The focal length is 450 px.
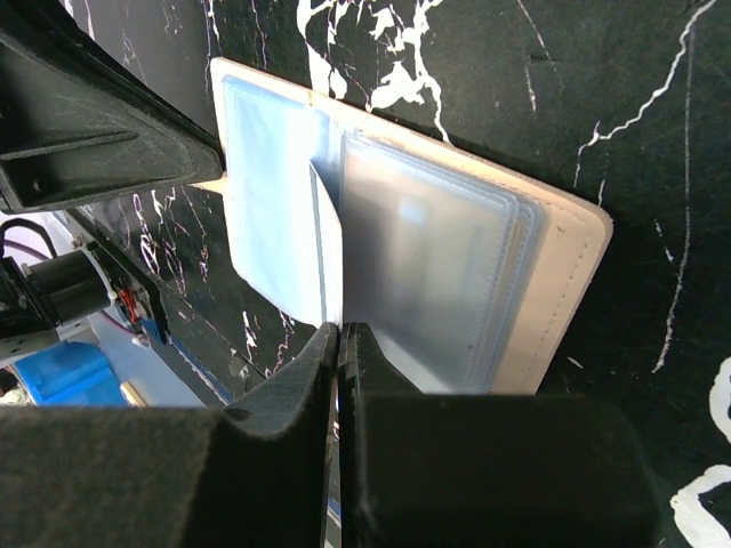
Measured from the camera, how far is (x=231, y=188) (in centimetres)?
20.5

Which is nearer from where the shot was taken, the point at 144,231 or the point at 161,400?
the point at 144,231

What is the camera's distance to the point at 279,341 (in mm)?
246

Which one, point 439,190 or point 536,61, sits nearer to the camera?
point 536,61

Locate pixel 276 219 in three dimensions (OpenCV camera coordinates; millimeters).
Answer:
(-37, -25, 188)

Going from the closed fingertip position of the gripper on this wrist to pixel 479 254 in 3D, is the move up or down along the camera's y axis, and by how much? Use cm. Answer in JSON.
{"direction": "up", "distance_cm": 2.3}

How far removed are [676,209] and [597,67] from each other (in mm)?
33

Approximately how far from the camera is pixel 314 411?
81 millimetres

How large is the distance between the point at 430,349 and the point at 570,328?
0.050m

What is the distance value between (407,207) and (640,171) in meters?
0.063

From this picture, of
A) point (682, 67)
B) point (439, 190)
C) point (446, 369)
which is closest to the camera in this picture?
point (682, 67)

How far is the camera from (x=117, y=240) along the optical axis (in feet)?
1.311

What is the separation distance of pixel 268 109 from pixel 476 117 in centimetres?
8.4

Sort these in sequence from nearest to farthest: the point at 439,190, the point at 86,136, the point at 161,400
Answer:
the point at 439,190 < the point at 86,136 < the point at 161,400

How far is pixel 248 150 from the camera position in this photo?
0.603ft

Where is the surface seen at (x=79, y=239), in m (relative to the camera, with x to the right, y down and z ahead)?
(-0.309, -0.042, 0.480)

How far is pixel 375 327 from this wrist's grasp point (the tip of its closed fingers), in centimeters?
2.5

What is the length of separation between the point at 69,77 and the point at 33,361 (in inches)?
29.57

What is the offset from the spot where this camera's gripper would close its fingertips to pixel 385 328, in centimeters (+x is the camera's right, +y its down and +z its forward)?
(1.5, 0.2, 1.8)

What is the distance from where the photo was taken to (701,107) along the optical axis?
0.265 ft

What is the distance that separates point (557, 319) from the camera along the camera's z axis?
116 millimetres

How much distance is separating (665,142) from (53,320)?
0.455 meters

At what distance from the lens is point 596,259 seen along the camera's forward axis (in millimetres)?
103

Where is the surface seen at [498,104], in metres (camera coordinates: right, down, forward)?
(0.032, -0.042, 0.107)

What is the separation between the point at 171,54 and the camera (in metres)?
0.201

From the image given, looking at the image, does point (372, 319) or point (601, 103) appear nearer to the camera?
point (601, 103)

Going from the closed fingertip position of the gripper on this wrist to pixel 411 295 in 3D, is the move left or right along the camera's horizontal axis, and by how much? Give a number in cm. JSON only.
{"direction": "right", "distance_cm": 2.3}
